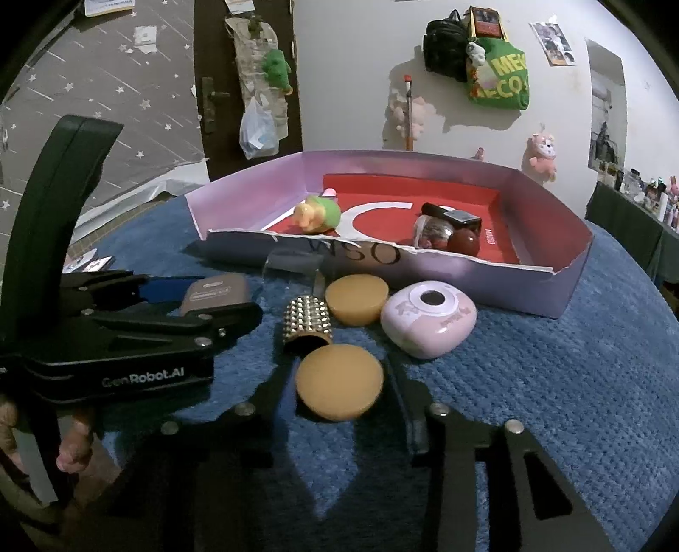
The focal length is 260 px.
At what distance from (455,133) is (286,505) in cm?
152.7

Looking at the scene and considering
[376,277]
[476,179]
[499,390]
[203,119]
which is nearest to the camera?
[499,390]

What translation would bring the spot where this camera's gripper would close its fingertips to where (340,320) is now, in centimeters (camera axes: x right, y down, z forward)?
(-0.1, -2.2, 2.2)

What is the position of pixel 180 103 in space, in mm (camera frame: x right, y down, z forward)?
(-549, -656, 580)

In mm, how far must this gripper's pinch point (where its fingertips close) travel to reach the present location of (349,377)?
23

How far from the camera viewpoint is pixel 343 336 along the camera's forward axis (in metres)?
0.147

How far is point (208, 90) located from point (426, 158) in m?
0.991

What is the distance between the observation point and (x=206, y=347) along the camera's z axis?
90 millimetres

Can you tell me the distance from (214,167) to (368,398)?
3.604 ft

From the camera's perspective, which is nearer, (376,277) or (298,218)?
(376,277)

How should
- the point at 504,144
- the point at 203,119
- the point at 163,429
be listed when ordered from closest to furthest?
1. the point at 163,429
2. the point at 203,119
3. the point at 504,144

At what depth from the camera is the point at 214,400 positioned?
0.374 ft

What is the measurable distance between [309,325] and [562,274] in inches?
6.03

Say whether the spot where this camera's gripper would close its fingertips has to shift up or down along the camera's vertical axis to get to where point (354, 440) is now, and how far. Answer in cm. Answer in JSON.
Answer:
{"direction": "down", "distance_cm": 2.5}

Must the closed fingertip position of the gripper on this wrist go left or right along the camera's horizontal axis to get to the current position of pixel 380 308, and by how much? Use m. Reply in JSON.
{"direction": "right", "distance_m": 0.021}

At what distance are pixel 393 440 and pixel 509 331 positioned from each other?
10.1 cm

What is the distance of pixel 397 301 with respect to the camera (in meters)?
0.136

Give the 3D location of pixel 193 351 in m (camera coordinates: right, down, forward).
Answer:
(-0.056, 0.021, 0.086)

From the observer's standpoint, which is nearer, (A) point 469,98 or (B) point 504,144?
(A) point 469,98

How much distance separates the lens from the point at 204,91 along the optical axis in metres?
0.686

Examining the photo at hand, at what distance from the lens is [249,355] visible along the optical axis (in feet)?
0.454

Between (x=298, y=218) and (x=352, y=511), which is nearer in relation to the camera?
(x=352, y=511)

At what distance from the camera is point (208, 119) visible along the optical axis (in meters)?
0.767

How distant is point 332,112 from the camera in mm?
1268

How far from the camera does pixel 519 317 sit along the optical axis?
5.69 inches

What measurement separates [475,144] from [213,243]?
4.691 feet

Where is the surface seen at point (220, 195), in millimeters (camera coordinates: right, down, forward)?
(-124, -103, 236)
